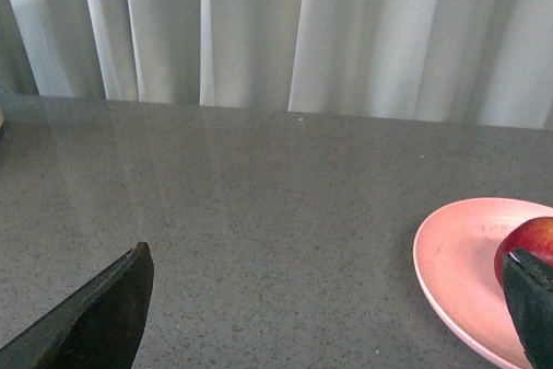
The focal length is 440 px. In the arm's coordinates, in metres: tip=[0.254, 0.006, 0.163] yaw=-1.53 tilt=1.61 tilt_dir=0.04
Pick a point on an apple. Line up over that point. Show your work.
Apple: pixel (552, 245)
Spot straight below the gripper: below the picture
Error right in the picture ≈ 0.220 m
Error up in the picture ≈ 0.208 m
Picture right, in the arm's axes = (cos(yaw), sin(yaw)) = (cos(-1.53), sin(-1.53)) = (0.041, -0.999)
Picture up, in the arm's axes = (-sin(yaw), cos(yaw)) = (0.999, 0.041)
Move = error right · picture right + error up · picture up = 0.220 · (0.041, -0.999) + 0.208 · (0.999, 0.041) = (0.217, -0.211) m
Goal = tip + move = (0.254, 0.006) + (0.217, -0.211) = (0.471, -0.205) m
Distance to move = √(0.217² + (-0.211)²) = 0.303 m
Lined up before moving (within 0.02 m)? 0.303 ≥ 0.02, so no
